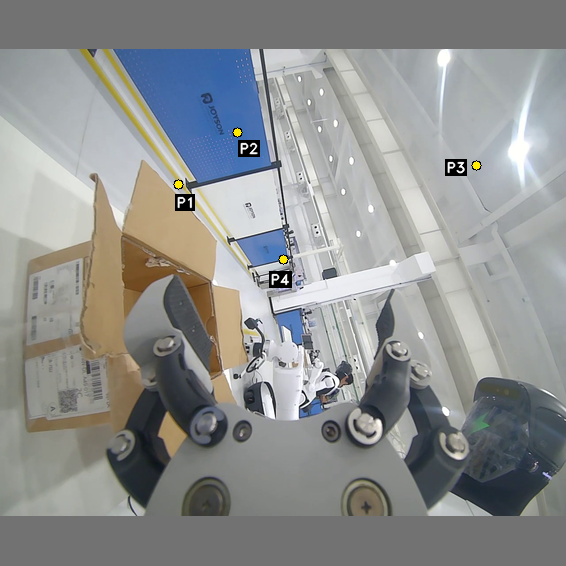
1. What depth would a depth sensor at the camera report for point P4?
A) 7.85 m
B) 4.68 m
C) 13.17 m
B) 4.68 m
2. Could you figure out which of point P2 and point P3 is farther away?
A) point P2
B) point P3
B) point P3
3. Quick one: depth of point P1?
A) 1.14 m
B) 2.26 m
B) 2.26 m
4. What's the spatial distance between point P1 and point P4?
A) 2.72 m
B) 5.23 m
A) 2.72 m
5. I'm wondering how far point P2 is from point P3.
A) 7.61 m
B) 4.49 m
B) 4.49 m
